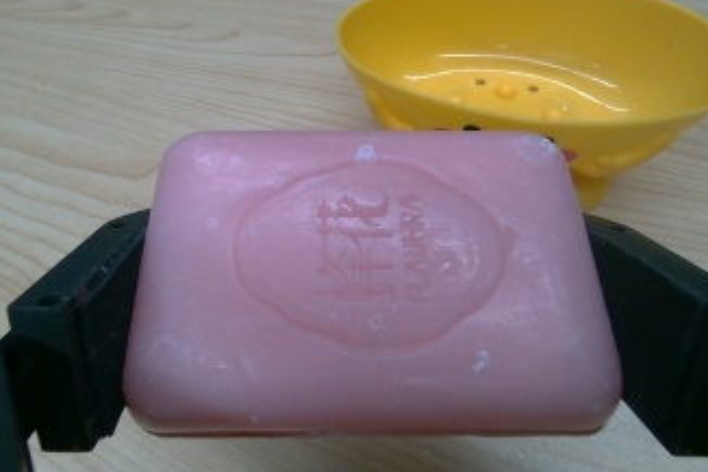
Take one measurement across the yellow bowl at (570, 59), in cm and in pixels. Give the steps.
Actual size ≈ 11.1 cm
Edge pixels: (366, 0), (682, 127)
Size in the image = √((682 - 366)² + (127 - 0)²) = 341 px
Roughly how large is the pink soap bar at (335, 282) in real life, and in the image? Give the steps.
Actual size ≈ 7.2 cm
Edge pixels: (140, 282), (598, 282)
Size in the image = 598 - 140 = 458 px
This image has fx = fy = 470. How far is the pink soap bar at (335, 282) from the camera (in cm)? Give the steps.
Depth = focal length · actual size / size in the image = 470 · 7.2 / 458 = 7.4 cm
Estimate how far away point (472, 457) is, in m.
0.14
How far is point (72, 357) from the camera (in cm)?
6.3
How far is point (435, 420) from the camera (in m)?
0.07
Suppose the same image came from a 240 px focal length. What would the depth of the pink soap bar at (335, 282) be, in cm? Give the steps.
Depth = focal length · actual size / size in the image = 240 · 7.2 / 458 = 3.8 cm
